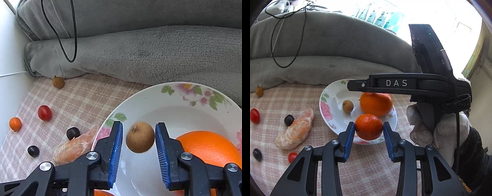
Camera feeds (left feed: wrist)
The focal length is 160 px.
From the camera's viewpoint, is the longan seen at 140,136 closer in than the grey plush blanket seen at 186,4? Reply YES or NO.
YES.
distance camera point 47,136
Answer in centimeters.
Around 28.0 centimeters.
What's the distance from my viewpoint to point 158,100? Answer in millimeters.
Around 182 millimeters.
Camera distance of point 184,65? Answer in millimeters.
Around 165 millimeters.
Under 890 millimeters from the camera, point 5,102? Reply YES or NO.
YES.
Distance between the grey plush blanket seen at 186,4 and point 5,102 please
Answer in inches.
Around 20.2 inches.
